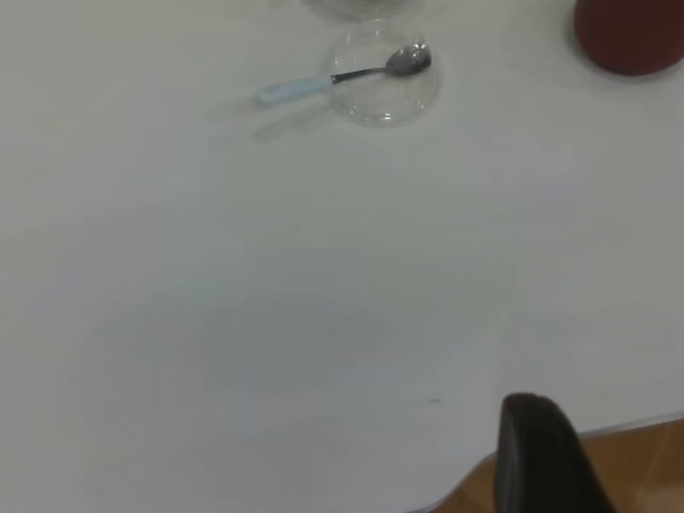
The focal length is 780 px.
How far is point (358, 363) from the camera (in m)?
0.48
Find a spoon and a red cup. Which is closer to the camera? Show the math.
Spoon: at (411, 59), depth ≈ 57.8 cm
Red cup: at (643, 8), depth ≈ 52.1 cm
Compare the depths: 52.1 < 57.8
Answer: red cup
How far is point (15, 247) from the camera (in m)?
0.52
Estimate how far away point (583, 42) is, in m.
0.58
